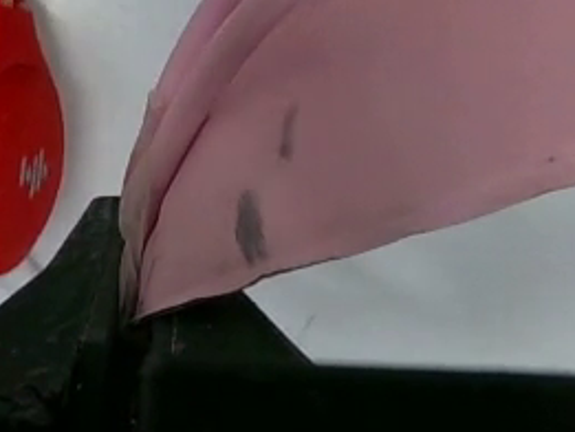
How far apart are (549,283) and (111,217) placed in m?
0.29

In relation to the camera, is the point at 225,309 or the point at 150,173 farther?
the point at 150,173

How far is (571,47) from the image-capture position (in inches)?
3.92

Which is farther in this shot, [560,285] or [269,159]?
[560,285]

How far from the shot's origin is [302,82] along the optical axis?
107 millimetres

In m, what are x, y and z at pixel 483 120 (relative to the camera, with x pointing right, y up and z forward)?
(0.021, 0.011, 0.098)

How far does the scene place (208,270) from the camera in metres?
0.10

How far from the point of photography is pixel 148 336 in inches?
3.45

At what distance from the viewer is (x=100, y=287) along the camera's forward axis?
0.10 metres

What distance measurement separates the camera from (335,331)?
1.215ft

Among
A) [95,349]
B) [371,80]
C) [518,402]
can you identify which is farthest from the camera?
[371,80]

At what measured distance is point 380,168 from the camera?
9.9 cm

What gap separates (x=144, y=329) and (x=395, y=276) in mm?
285

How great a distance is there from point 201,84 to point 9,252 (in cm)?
18.7

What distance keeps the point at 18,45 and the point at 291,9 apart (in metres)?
0.18

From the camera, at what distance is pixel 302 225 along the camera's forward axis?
0.10m

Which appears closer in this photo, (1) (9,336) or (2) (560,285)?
(1) (9,336)

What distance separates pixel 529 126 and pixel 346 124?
2.0cm

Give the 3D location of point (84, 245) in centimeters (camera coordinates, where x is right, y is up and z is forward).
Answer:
(-2.7, -0.4, 11.6)

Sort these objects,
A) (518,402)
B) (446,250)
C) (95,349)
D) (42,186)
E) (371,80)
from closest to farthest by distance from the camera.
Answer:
1. (518,402)
2. (95,349)
3. (371,80)
4. (42,186)
5. (446,250)

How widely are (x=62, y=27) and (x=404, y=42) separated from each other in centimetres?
23.5

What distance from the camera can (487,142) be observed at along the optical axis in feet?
0.32

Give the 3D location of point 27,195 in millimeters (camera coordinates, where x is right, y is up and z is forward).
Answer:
(-85, 7, 276)
